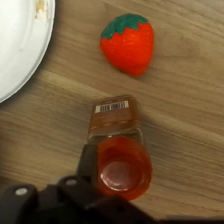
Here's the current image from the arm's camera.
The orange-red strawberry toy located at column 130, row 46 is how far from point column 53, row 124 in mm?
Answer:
about 120 millimetres
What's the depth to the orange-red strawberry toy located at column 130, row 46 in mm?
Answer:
about 217 millimetres
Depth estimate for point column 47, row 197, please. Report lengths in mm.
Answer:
about 113 millimetres
